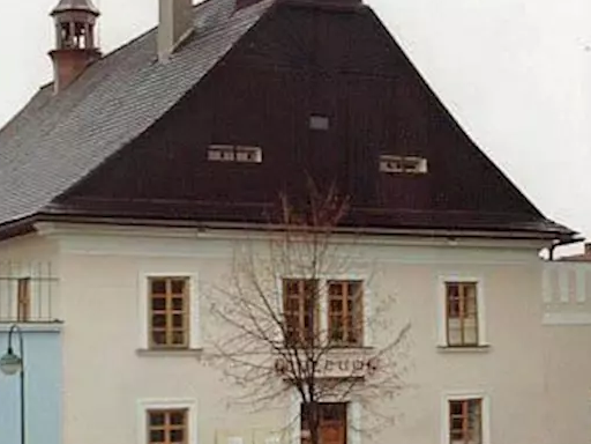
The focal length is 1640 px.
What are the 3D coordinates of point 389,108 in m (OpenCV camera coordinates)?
(1.81, -2.18, 31.37)

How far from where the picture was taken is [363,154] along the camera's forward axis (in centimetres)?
3071

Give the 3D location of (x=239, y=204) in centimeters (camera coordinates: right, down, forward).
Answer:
(-99, -32, 2905)

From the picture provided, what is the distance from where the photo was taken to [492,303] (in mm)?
31511

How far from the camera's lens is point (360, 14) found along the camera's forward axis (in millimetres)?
31747

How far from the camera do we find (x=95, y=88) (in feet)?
124

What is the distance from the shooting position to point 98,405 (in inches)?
1072

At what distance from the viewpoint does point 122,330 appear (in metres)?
27.6

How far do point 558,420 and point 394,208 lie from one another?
541 cm

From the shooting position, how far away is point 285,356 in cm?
2184

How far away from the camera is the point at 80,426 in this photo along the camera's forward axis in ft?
88.6

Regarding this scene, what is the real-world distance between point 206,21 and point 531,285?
8724 mm

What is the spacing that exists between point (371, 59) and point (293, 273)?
21.0ft

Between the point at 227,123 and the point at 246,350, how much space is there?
4137 millimetres

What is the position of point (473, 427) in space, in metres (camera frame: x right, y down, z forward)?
(3.35, 3.84, 31.12)

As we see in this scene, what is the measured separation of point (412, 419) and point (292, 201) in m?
4.55

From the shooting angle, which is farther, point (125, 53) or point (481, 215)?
point (125, 53)

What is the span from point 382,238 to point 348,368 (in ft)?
8.24

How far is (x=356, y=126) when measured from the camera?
101 ft

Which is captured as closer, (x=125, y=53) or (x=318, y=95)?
(x=318, y=95)

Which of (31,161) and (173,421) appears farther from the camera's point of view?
(31,161)
